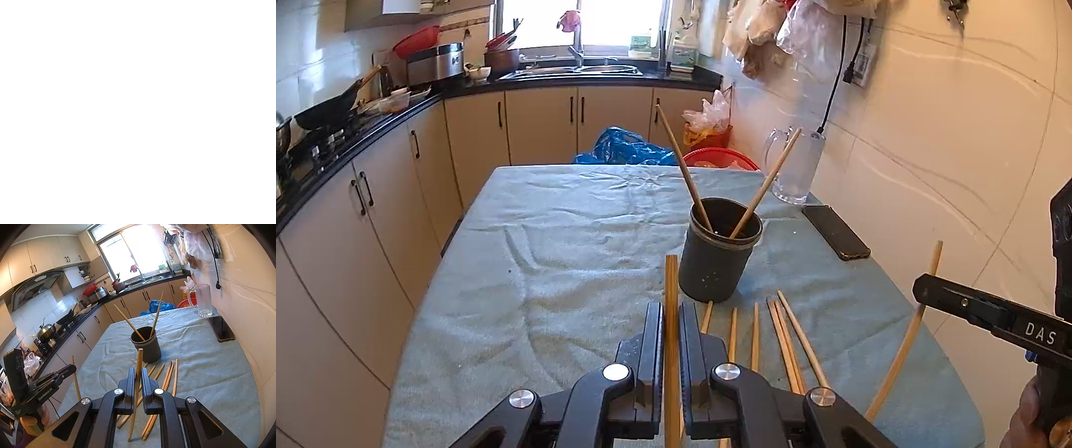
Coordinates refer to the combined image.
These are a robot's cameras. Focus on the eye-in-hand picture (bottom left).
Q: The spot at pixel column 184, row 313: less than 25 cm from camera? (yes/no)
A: no
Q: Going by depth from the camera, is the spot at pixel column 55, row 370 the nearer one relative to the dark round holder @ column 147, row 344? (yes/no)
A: no
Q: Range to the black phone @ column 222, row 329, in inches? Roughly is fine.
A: 12 in
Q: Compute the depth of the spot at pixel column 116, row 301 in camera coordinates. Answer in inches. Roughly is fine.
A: 62 in
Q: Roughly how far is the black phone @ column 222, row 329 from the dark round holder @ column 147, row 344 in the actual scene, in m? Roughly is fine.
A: 0.31 m
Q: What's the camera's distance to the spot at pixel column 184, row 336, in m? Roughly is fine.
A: 0.38 m
